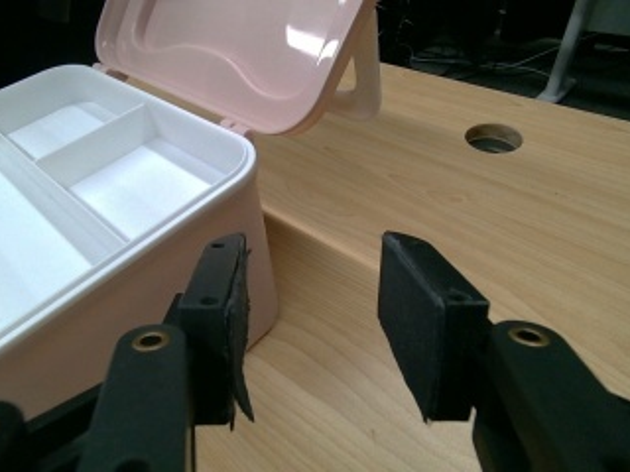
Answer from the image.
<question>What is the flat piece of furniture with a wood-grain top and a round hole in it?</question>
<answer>Desk</answer>
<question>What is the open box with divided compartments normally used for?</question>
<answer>Storing small items</answer>
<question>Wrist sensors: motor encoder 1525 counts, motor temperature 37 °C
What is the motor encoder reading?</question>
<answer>1525 counts</answer>
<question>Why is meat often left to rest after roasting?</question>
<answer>Resting lets the juices settle so the meat stays moist when it is cut.</answer>
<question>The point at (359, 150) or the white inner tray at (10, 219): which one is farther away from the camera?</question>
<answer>The point at (359, 150).</answer>
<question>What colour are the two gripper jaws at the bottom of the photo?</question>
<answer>The gripper jaws are black.</answer>
